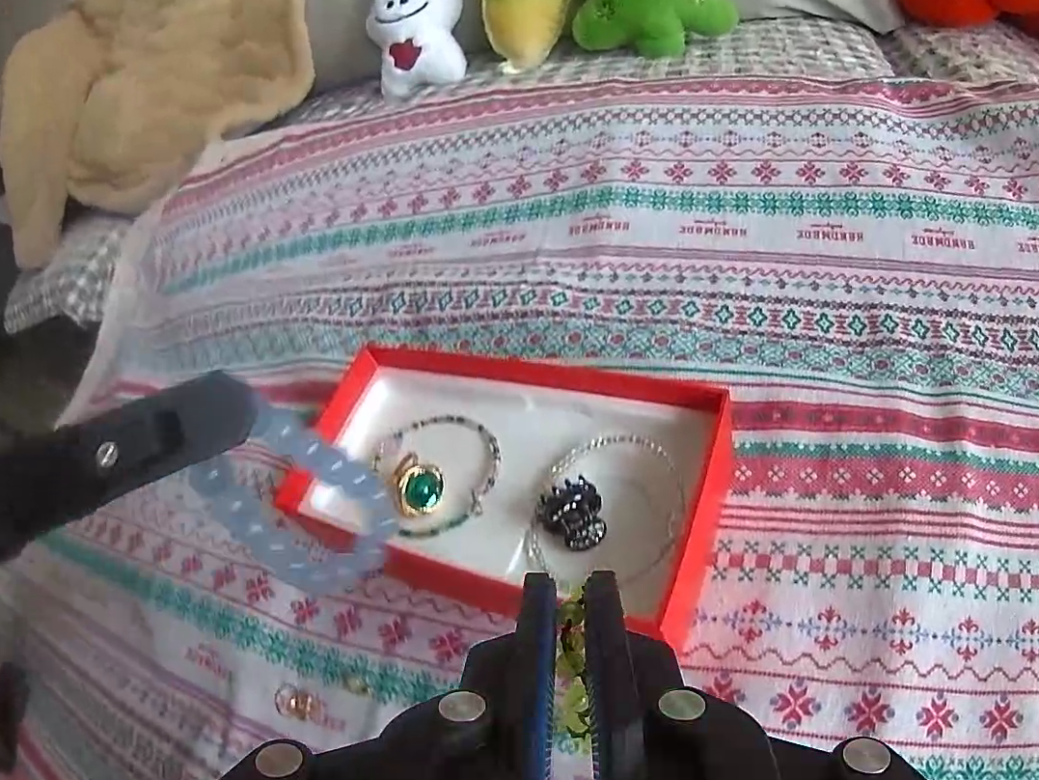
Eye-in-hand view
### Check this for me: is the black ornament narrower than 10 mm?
no

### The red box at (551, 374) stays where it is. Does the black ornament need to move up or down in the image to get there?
up

